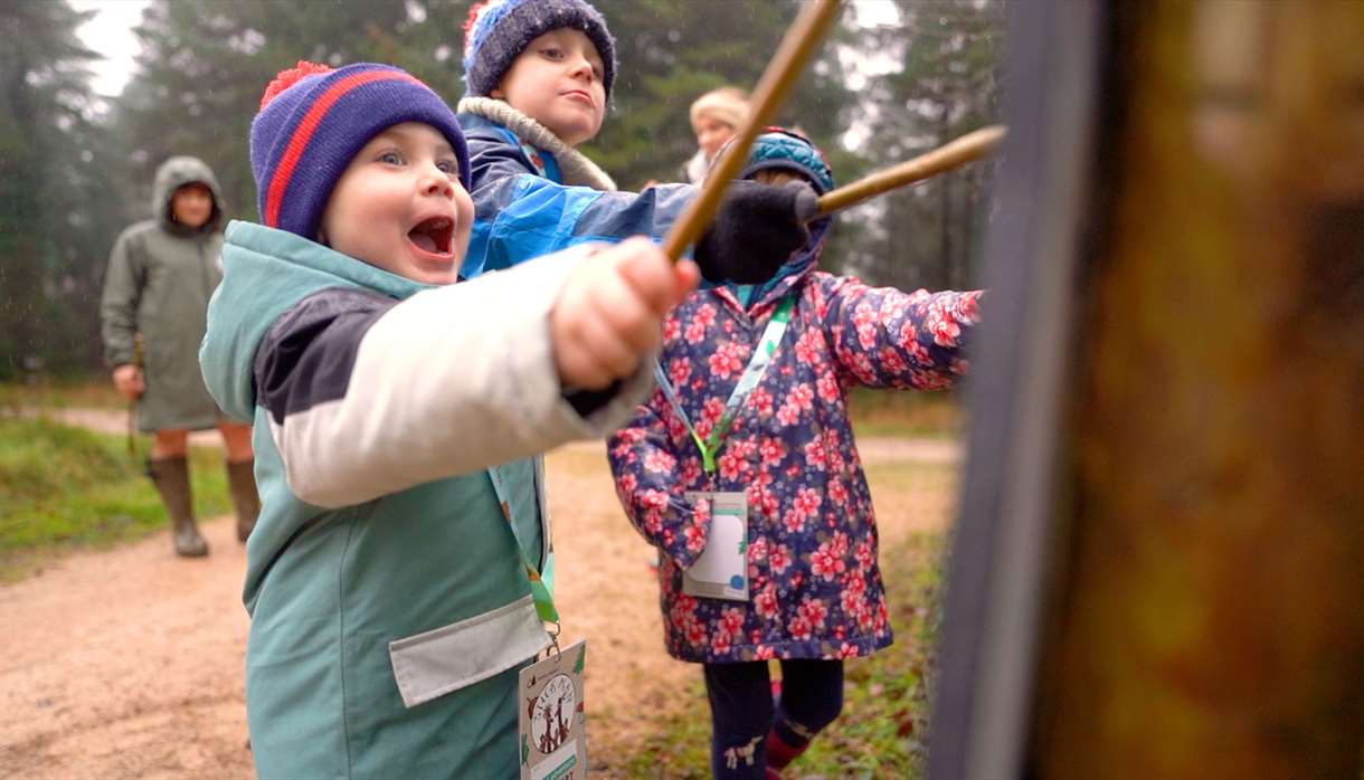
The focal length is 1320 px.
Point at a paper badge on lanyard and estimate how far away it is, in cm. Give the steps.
Location: (721, 550)
Edge pixels: (717, 598), (729, 493)
Size in pixels = sqrt((729 - 717)**2 + (598 - 493)**2) = 106 px
Actual size ~ 14.8 cm
Depth = focal length * actual size / size in pixels = 1320 * 14.8 / 106 = 184.3 cm
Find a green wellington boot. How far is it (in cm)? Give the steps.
Location: (178, 503)
Edge pixels: (164, 458), (193, 557)
Size in pixels = sqrt((193 - 164)**2 + (557 - 458)**2) = 103 px
Actual size ~ 32.6 cm
Depth = focal length * actual size / size in pixels = 1320 * 32.6 / 103 = 417.8 cm
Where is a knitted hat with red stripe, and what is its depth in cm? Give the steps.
Location: (330, 132)
Edge pixels: (254, 173), (423, 84)
Size in pixels = sqrt((423 - 254)**2 + (173 - 84)**2) = 191 px
Actual size ~ 19.7 cm
Depth = focal length * actual size / size in pixels = 1320 * 19.7 / 191 = 136.1 cm
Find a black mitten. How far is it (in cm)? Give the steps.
Location: (755, 232)
Edge pixels: (701, 274), (810, 187)
Size in pixels = sqrt((810 - 701)**2 + (274 - 187)**2) = 139 px
Actual size ~ 13.6 cm
Depth = focal length * actual size / size in pixels = 1320 * 13.6 / 139 = 129.2 cm
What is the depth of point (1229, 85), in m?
0.801
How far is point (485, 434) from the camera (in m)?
0.949
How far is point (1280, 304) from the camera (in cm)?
80.0
